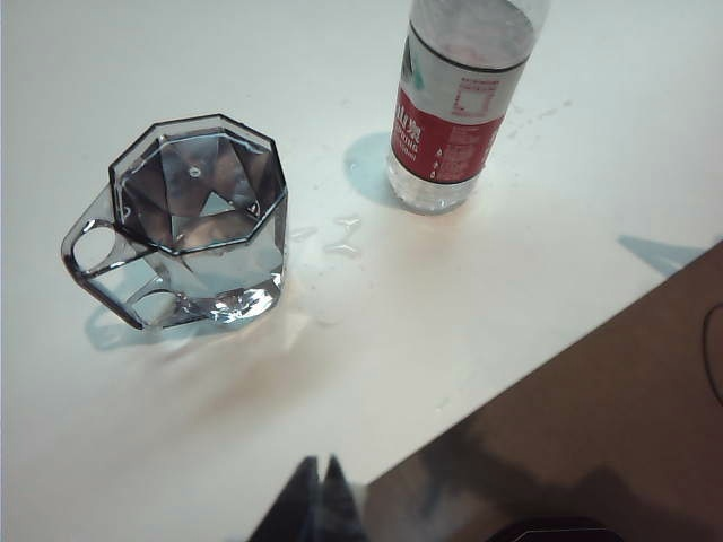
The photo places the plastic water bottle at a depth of 26 cm.
